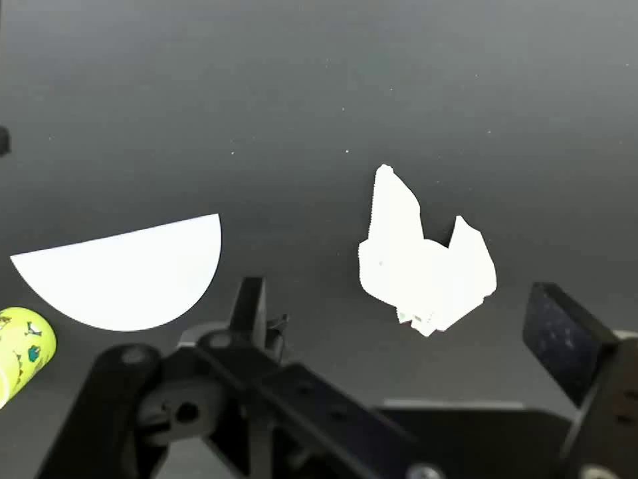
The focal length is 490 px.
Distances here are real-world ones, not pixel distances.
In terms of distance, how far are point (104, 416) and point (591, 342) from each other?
4.60 inches

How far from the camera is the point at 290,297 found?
1.863 ft

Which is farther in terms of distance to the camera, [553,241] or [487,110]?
[553,241]

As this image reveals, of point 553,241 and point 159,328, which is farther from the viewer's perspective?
point 159,328

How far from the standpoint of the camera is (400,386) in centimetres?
60.1

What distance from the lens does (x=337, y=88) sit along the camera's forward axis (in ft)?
1.61

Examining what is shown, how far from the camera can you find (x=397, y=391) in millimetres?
604

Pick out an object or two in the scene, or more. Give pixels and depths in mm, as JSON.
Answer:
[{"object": "towel", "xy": [426, 277], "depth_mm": 550}, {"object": "table", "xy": [291, 87], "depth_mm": 494}]

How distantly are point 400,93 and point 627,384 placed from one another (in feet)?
1.42

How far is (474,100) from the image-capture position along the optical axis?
491 millimetres

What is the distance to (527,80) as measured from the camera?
0.48 m

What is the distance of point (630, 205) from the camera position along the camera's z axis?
51.8cm

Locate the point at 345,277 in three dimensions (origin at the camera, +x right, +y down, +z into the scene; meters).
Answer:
(0.030, 0.044, 0.557)

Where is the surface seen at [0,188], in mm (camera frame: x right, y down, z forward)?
(-360, -57, 543)

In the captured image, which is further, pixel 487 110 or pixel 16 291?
pixel 16 291

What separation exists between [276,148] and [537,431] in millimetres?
451

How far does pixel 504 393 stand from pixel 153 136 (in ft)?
1.66

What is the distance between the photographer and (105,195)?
1.768 feet
